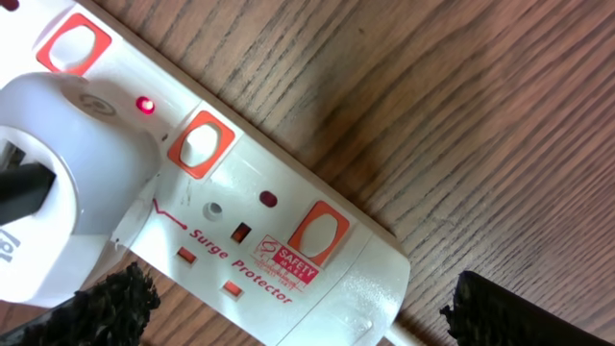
(1) how far apart the small red light at (146, 106) and the white power strip at (253, 234)
Answer in centimeters. Roughly is fine. Reply in plain English.
Solution: About 6 cm, straight-line.
